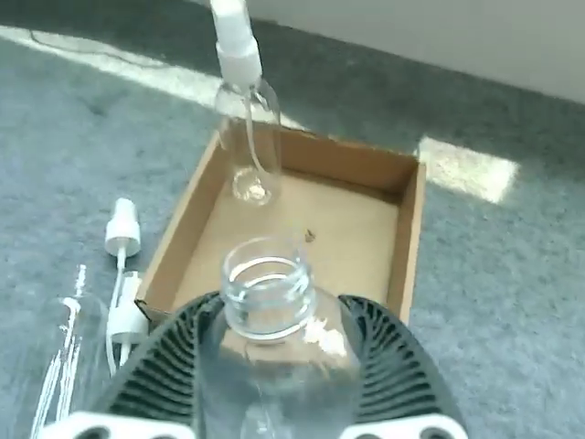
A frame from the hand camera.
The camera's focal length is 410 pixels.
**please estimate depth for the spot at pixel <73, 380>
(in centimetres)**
24.6 centimetres from the camera.

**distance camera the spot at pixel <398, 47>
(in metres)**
It's about 0.414 metres away.

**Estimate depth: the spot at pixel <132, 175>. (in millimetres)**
Maybe 327 millimetres.

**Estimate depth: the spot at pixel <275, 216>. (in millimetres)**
Around 311 millimetres.

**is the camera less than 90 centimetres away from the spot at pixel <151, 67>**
Yep.

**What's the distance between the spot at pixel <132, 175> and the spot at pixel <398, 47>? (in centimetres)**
About 28.1 centimetres.

